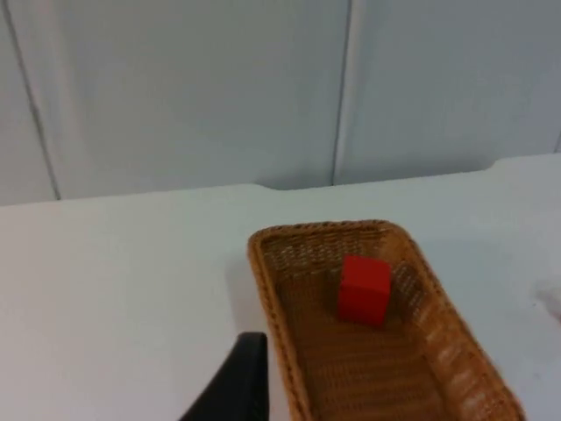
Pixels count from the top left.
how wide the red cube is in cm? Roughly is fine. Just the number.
5
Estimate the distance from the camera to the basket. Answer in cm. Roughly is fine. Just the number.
54
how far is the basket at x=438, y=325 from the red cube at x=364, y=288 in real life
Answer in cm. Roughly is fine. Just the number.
8
